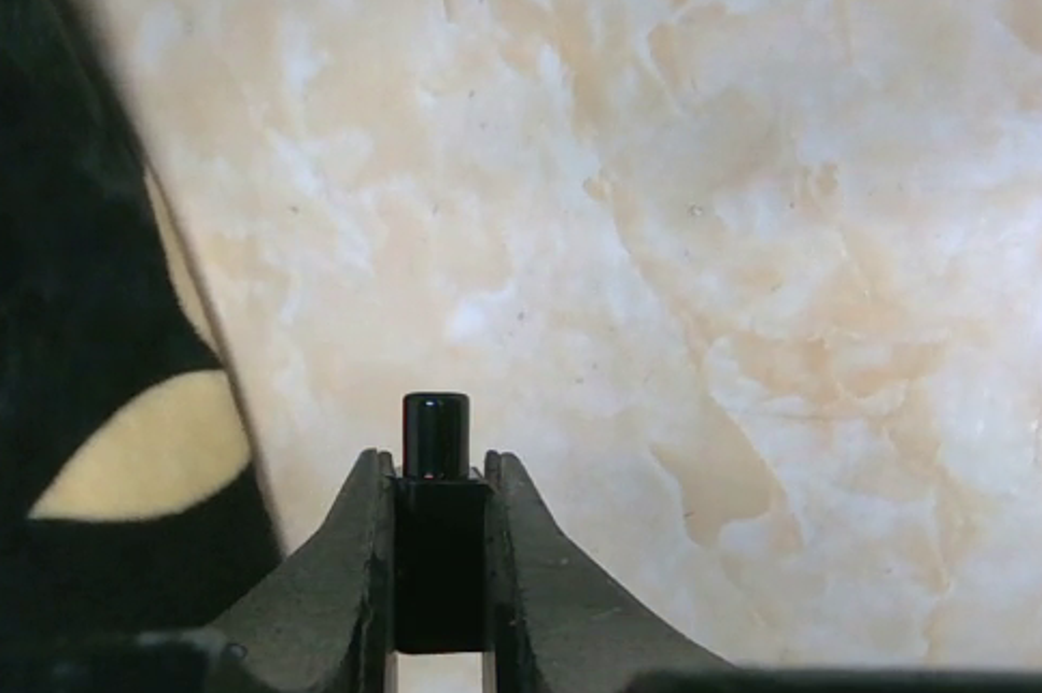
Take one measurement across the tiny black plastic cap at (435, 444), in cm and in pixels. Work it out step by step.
True span ≈ 1.3 cm
Endpoints: (435, 392), (435, 478)
Span in the image = 478 − 392 = 86 px
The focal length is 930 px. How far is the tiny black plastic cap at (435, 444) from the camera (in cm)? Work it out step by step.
Distance = focal length × true span / span in the image = 930 × 1.3 / 86 = 14.1 cm
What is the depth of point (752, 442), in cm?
22.9
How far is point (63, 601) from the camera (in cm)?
27.9
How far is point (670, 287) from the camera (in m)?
0.227
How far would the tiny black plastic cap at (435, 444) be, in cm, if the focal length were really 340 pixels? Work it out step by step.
Distance = focal length × true span / span in the image = 340 × 1.3 / 86 = 5.1 cm
